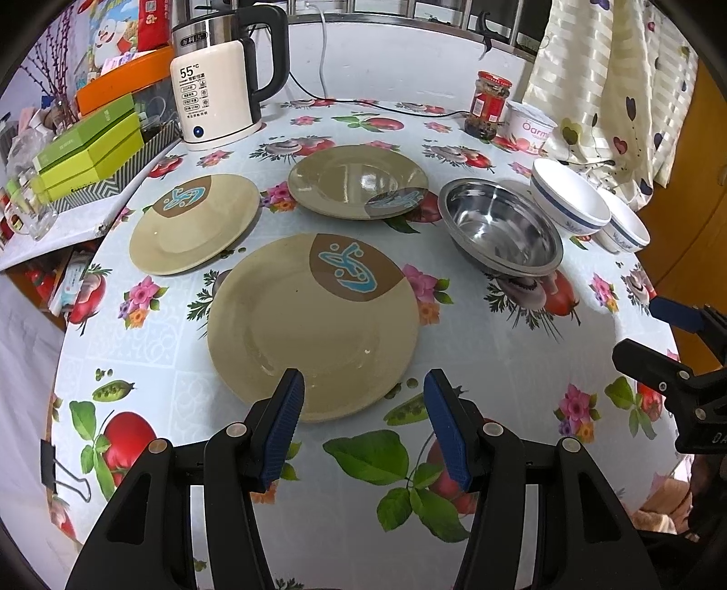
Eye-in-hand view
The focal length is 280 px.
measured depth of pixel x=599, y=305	0.228 meters
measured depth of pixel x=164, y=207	0.246 meters
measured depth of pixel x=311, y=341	0.188 meters
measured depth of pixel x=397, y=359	0.176 meters
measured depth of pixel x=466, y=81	0.518 meters
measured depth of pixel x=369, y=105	0.482 meters
